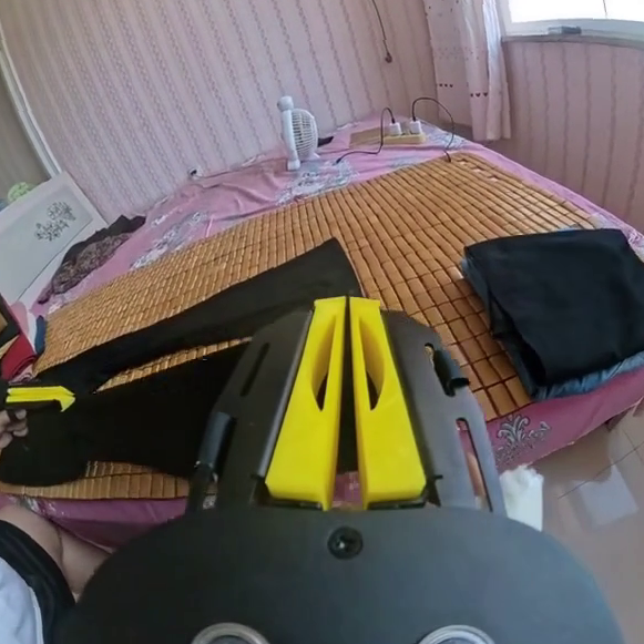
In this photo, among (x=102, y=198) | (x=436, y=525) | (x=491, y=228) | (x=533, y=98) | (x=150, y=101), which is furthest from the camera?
(x=102, y=198)

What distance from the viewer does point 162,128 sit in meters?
1.75

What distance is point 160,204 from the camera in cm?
183.4

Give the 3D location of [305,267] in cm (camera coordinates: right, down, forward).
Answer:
(-3.9, -12.2, 69.5)

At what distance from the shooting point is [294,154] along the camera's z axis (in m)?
1.27

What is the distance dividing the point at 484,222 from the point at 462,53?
54.07 inches

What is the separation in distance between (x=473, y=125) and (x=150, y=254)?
1775 mm

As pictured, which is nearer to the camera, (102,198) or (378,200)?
(378,200)

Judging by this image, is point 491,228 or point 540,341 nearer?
point 540,341

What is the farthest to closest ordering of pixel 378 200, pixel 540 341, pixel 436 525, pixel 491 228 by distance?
pixel 378 200
pixel 491 228
pixel 540 341
pixel 436 525

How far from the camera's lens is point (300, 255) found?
738mm

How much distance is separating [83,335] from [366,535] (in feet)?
3.78

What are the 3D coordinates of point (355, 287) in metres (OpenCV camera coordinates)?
(0.063, -0.065, 0.583)

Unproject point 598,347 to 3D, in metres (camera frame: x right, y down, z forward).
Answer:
(0.331, 0.038, 0.282)

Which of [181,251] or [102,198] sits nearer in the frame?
[181,251]

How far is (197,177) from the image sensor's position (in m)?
2.00

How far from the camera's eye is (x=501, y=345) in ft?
1.30

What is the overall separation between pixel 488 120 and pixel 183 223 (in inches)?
65.57

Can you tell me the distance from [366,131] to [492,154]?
0.91 meters

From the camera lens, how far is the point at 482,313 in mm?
446

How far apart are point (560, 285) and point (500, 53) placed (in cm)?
157.8

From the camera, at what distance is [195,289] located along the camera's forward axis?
0.82 metres

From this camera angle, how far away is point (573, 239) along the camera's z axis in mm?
391
